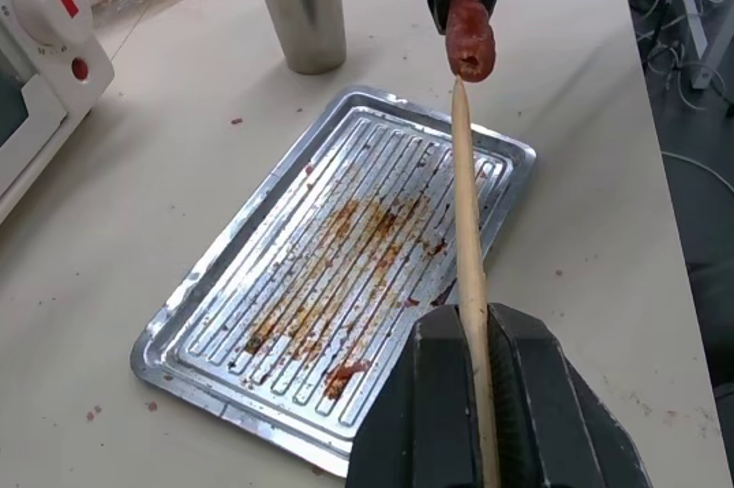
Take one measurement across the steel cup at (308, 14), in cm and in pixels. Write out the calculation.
Actual size ≈ 4.7 cm
Opposite edges: (272, 18), (343, 11)
Size in pixels = √((343 - 272)² + (18 - 11)²) = 71 px
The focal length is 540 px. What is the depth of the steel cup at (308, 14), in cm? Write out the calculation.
Depth = focal length · actual size / size in pixels = 540 · 4.7 / 71 = 35.7 cm
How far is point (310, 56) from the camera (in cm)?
37.2
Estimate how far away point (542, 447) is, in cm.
6.1
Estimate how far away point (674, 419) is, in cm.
22.3
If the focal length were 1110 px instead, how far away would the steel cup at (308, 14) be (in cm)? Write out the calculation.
Depth = focal length · actual size / size in pixels = 1110 · 4.7 / 71 = 73.5 cm
